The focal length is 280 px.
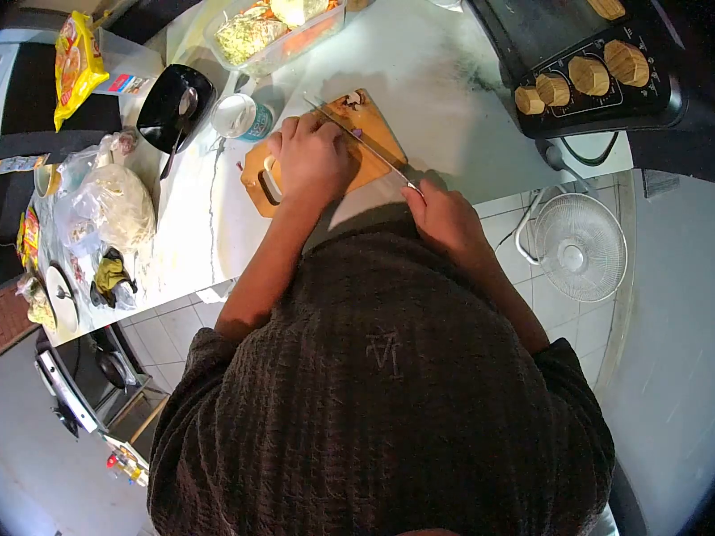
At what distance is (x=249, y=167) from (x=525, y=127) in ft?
1.48

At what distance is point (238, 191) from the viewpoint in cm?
40.1

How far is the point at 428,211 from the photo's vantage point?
33.0 centimetres

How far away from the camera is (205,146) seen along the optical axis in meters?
0.38

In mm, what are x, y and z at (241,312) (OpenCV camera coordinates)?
(-142, 55, 315)

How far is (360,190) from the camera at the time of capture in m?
0.41

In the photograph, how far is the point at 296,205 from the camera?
0.996 feet

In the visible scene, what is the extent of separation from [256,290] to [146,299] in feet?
1.31

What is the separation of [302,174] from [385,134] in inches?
5.87

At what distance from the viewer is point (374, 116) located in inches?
13.90

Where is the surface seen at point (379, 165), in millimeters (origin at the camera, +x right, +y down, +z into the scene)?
(33, -146, 375)

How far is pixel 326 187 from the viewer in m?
0.31

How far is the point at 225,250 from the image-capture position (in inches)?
17.05

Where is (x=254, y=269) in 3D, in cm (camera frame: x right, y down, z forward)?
(-12.6, 0.2, 32.3)

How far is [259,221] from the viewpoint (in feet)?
1.33

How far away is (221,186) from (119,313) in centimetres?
48.7
